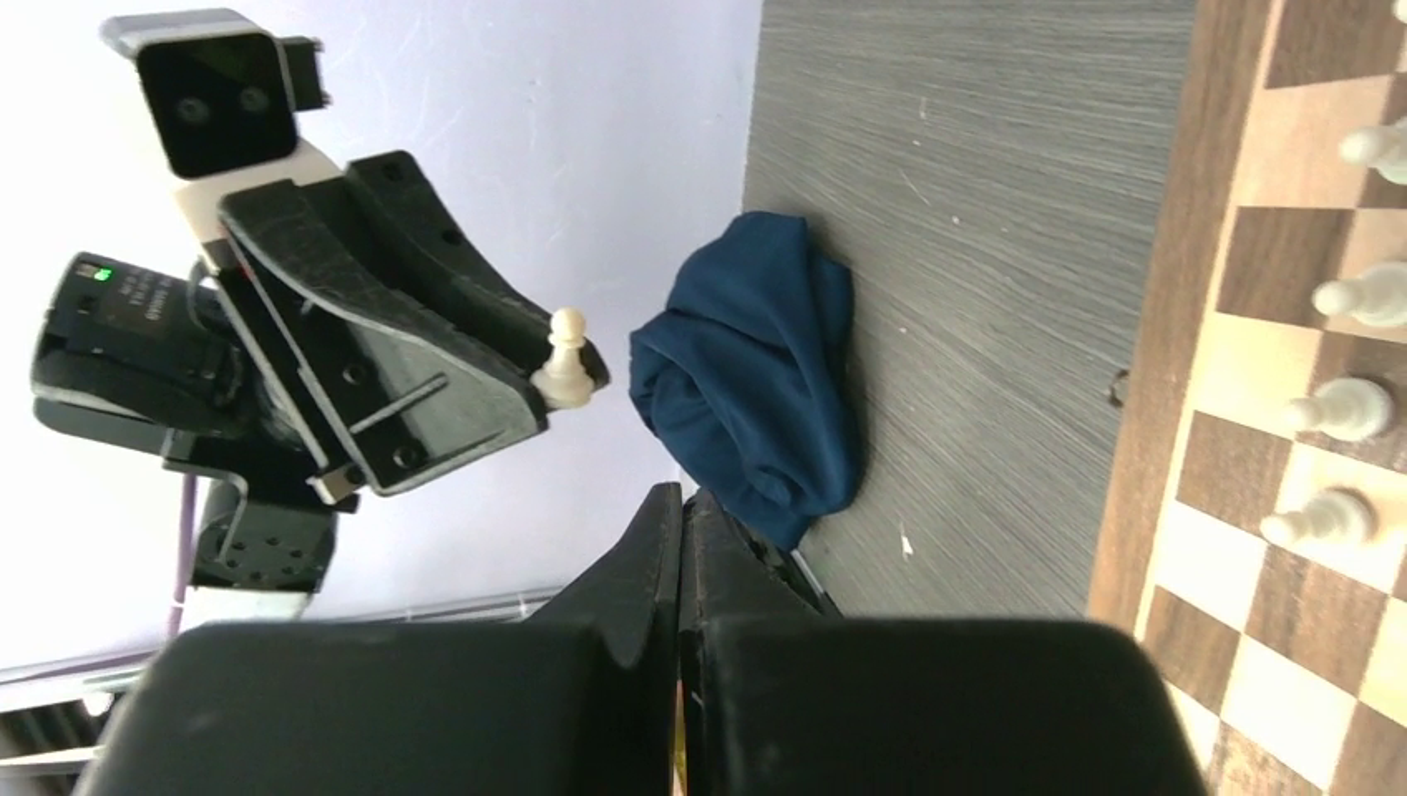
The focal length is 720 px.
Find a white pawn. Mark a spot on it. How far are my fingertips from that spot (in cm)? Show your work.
Where the fingertips would meet: pixel (679, 494), depth: about 14.9 cm
White pawn: pixel (564, 382), depth: about 17.9 cm
Forward = object depth - fingertip depth = 17.9 - 14.9 = 3.0 cm
Right of the fingertips: about -2.9 cm
Down from the fingertips: about -2.4 cm
Total distance = sqrt(forward^2 + right^2 + down^2) = sqrt(3.0^2 + (-2.9)^2 + (-2.4)^2) = 4.8 cm
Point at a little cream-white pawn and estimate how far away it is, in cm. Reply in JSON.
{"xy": [1364, 297], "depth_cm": 16.6}
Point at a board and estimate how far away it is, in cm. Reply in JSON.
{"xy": [1268, 622], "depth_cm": 20.4}
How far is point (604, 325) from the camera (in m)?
0.735
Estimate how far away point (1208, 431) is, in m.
0.217
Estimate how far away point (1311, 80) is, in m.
0.184
